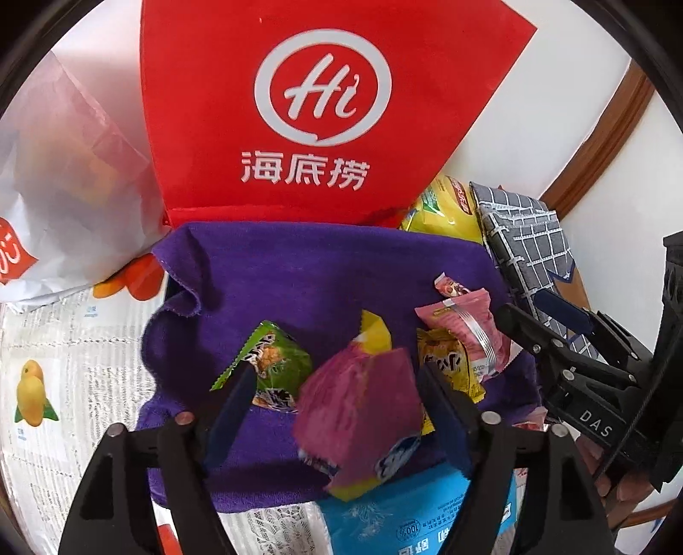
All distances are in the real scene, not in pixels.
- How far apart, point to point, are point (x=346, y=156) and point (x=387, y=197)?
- 2.3 inches
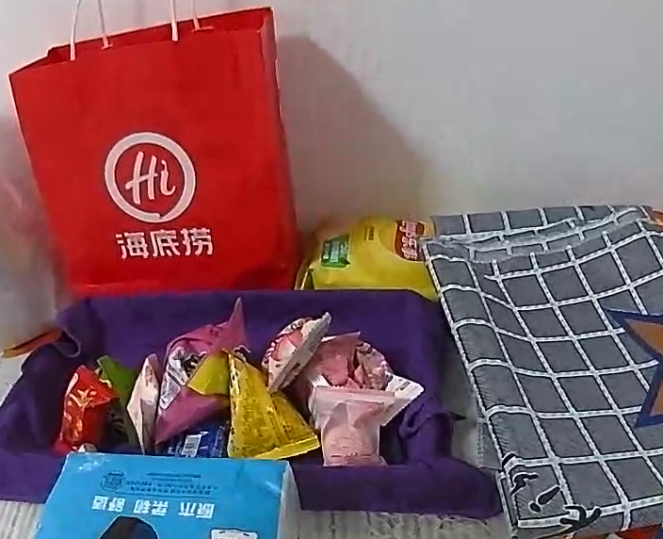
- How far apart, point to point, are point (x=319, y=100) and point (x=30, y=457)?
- 16.5 inches
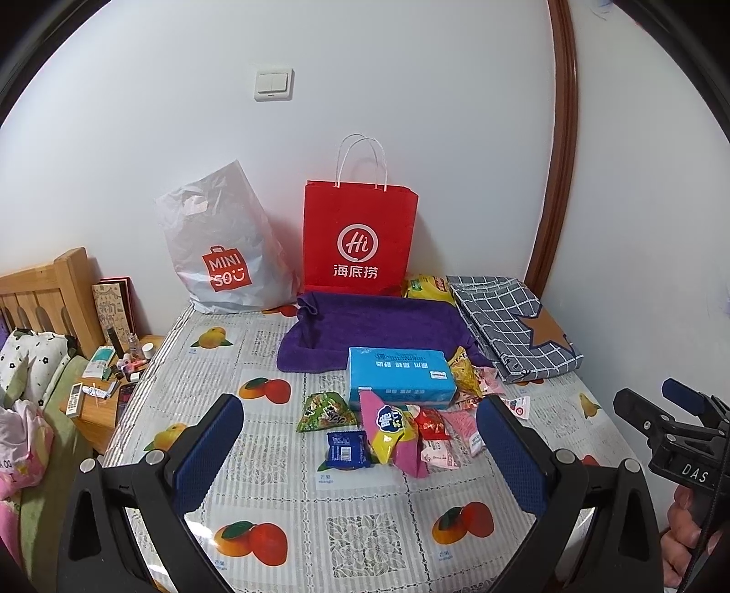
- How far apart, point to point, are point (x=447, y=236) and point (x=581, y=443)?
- 23.5 inches
